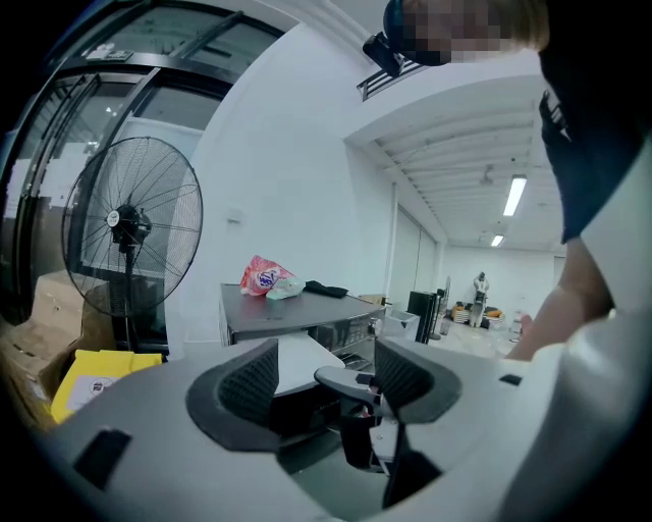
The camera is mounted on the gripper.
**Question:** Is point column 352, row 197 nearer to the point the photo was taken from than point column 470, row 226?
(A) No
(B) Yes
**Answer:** B

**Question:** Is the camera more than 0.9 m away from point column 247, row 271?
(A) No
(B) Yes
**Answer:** A

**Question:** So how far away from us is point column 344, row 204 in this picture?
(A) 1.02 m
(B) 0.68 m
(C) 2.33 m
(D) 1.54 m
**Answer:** D

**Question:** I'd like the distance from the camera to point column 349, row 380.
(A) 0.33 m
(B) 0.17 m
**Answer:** B

